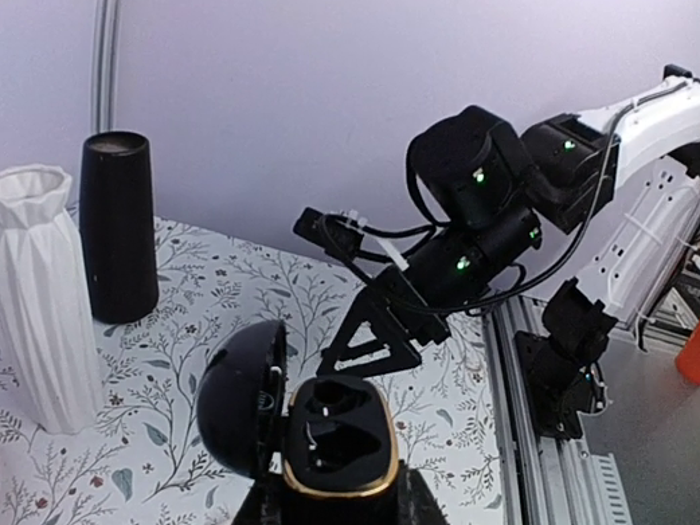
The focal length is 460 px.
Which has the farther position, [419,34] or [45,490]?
[419,34]

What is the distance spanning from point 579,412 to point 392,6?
1.983ft

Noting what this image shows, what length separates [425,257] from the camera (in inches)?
13.60

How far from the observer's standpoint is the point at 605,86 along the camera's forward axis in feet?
1.85

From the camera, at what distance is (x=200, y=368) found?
1.560 feet

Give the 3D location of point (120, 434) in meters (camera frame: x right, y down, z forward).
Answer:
(-0.216, 0.164, 0.376)

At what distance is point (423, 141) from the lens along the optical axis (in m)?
0.30

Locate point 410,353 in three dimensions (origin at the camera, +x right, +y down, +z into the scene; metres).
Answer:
(0.042, 0.064, 0.315)

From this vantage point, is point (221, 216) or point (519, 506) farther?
point (221, 216)

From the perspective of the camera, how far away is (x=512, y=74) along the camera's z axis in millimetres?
583

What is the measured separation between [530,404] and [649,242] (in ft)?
0.82

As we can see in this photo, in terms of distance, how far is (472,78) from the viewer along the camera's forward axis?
59.6cm

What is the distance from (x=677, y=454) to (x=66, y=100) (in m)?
1.05

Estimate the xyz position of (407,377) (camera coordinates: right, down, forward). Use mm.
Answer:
(70, 139, 539)

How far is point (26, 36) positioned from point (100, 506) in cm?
57.2

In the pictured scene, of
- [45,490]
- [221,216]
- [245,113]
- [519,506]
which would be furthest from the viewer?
[221,216]

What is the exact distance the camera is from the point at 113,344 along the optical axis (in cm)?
46.8

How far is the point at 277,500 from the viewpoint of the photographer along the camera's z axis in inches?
3.01

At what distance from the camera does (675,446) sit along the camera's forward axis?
0.51 metres

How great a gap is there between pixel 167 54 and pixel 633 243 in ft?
2.32

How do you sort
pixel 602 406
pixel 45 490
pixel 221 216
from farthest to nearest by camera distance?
pixel 221 216 > pixel 602 406 > pixel 45 490

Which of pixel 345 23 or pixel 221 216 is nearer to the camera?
pixel 345 23

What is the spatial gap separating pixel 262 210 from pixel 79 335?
0.45 meters
